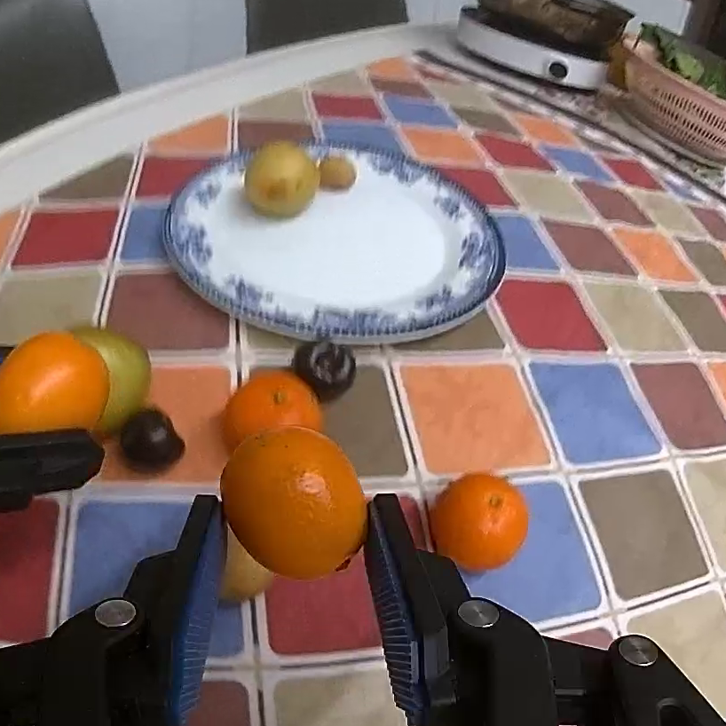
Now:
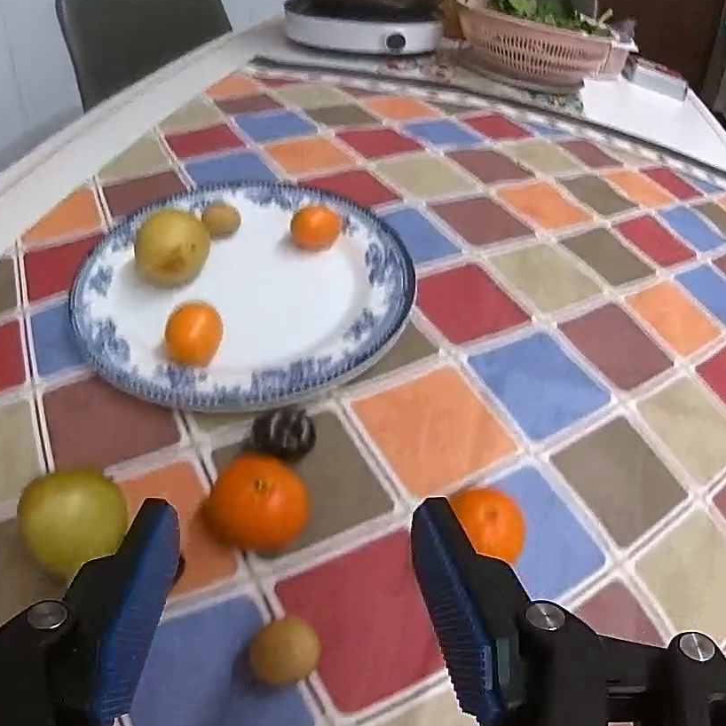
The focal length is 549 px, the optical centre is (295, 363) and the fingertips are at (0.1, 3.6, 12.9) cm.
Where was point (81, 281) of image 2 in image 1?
[188, 190]
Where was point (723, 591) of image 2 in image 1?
[711, 682]
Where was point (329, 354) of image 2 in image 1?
[395, 313]
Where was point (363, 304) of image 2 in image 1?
[445, 281]
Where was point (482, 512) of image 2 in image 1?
[487, 498]
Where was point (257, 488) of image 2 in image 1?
[275, 399]
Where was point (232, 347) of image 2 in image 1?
[306, 280]
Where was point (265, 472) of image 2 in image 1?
[288, 387]
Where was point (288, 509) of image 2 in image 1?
[299, 431]
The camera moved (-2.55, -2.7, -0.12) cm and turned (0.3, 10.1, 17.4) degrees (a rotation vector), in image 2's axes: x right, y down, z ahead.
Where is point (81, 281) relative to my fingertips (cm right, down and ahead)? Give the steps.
Match in image 1: (188, 190)
Lens distortion: too large to triangulate
Depth by eye ≈ 33.6 cm
Right of the camera ≈ -14.0 cm
Down from the camera ≈ -5.4 cm
From the fingertips = (right, down, depth) - fingertips = (-14.0, -5.4, 33.6) - (0.1, 3.6, 12.9) = (-14.1, -9.0, 20.7) cm
If I closed now, would that point be between the fingertips? no
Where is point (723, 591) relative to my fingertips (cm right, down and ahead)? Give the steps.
Match in image 1: (711, 682)
Lens distortion: too large to triangulate
Depth by eye ≈ 19.8 cm
Right of the camera ≈ 21.9 cm
Down from the camera ≈ 11.6 cm
From the fingertips = (right, down, depth) - fingertips = (21.9, 11.6, 19.8) - (0.1, 3.6, 12.9) = (21.8, 8.0, 6.9) cm
If I closed now, would that point be between the fingertips? no
